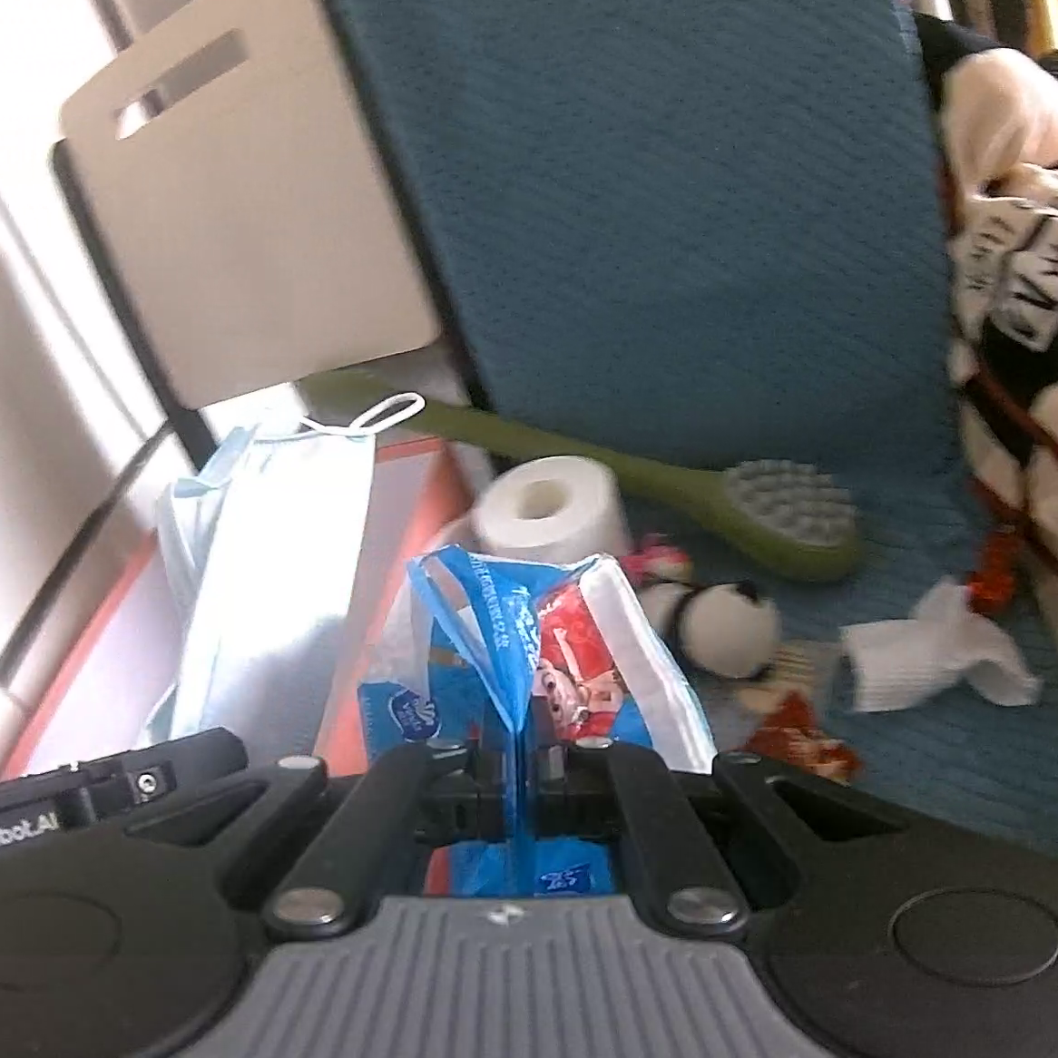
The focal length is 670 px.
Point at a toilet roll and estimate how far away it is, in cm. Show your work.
Location: (554, 508)
Endpoints: (468, 523), (620, 501)
Span in pixels = √((620 - 468)² + (523 - 501)²) = 154 px
Physical span ≈ 9.9 cm
Distance = focal length · physical span / span in pixels = 670 · 9.9 / 154 = 43.1 cm
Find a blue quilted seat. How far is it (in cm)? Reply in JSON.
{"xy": [680, 263], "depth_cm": 40.6}
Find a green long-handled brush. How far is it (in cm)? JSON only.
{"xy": [770, 517], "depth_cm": 41.3}
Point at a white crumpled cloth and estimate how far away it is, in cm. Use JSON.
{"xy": [934, 667], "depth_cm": 32.4}
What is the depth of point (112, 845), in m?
0.060
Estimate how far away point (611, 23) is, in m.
0.311
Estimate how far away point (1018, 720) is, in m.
0.302
